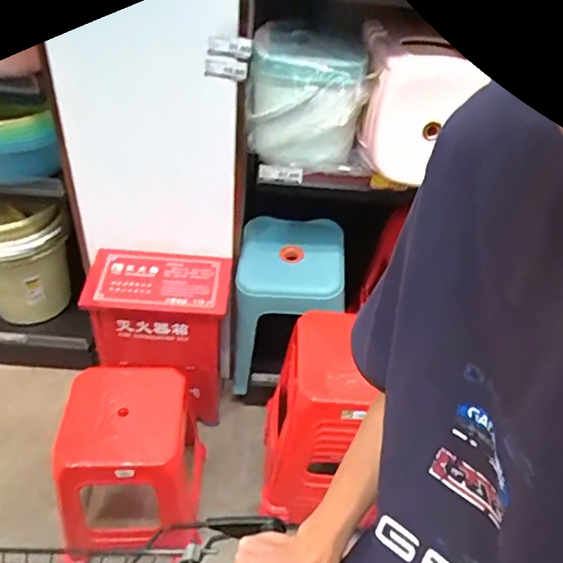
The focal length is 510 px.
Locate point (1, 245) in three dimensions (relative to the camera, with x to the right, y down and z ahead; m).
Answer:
(-0.796, -0.103, 1.460)

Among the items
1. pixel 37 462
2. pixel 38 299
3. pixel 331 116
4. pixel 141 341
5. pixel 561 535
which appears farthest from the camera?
pixel 38 299

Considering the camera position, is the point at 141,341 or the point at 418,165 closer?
the point at 418,165

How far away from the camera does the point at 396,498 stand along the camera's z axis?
38.6 cm

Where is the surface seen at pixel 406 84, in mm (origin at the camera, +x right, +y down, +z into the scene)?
(278, -439, 1146)

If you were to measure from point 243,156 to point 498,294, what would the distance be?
1.248 metres

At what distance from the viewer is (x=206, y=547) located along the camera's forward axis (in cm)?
64.8

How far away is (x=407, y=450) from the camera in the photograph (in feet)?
1.247

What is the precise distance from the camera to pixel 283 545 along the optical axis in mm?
548

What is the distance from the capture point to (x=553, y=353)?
0.791 ft

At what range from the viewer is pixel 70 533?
1.192m

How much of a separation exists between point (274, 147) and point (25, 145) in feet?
1.925

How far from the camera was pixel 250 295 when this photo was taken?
1.465 metres

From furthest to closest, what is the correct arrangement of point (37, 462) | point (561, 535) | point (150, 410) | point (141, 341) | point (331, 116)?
point (37, 462) > point (141, 341) > point (150, 410) > point (331, 116) > point (561, 535)

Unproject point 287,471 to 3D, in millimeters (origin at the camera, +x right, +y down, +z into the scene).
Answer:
(15, 477, 1292)

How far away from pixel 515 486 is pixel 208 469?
60.29 inches

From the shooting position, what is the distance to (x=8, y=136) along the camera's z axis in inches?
43.85

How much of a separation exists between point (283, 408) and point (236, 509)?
0.463 m

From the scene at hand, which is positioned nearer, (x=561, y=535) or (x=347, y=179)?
(x=561, y=535)

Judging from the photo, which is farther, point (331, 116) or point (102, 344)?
point (102, 344)

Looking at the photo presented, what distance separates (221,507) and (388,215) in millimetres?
1085

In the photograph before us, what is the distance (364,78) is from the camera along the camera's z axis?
116.1 cm

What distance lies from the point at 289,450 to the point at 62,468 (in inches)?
20.37
